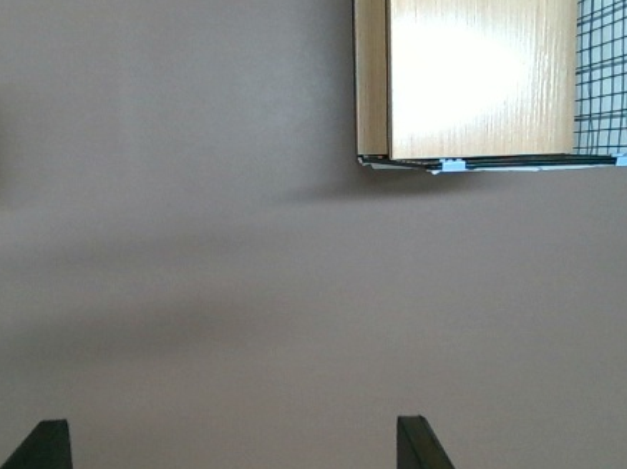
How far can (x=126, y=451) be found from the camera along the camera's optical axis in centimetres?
63.7

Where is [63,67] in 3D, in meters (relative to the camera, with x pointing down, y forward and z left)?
(-0.179, 0.569, 0.268)

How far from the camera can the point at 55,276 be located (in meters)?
0.600

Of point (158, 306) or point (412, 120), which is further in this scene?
point (158, 306)

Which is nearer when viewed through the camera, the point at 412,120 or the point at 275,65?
the point at 412,120

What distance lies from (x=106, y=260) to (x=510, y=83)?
44.5 cm

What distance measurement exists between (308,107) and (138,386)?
14.67 inches

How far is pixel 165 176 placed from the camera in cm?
59.7

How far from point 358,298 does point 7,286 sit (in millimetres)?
397

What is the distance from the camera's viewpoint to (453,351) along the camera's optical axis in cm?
66.2

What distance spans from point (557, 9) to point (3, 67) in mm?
540

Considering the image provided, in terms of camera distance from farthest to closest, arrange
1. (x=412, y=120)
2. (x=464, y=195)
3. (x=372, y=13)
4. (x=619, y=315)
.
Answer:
(x=619, y=315), (x=464, y=195), (x=372, y=13), (x=412, y=120)

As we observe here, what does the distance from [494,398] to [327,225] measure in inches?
11.49

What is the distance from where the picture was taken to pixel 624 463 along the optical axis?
70.6cm

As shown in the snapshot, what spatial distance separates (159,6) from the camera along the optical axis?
1.874 ft

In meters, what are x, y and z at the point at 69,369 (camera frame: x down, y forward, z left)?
(0.156, 0.616, 0.280)

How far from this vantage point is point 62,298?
60.4 centimetres

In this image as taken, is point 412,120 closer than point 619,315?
Yes

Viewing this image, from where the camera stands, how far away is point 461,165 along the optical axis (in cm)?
37.5

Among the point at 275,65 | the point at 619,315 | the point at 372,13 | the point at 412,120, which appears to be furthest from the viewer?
the point at 619,315

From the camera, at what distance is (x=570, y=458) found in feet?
2.288

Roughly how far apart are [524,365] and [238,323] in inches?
13.50

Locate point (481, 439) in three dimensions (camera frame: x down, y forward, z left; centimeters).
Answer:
(24.7, 68.2, -20.1)
